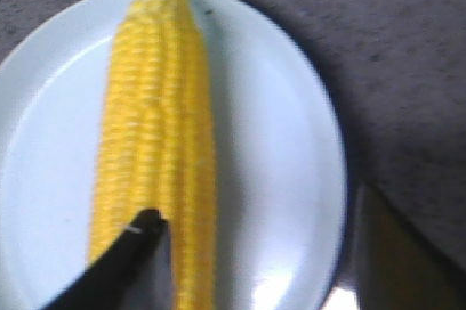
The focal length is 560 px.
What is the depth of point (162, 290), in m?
0.130
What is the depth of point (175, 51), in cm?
21.6
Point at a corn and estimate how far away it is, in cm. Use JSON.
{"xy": [158, 146], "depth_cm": 20.8}
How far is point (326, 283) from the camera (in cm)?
20.9
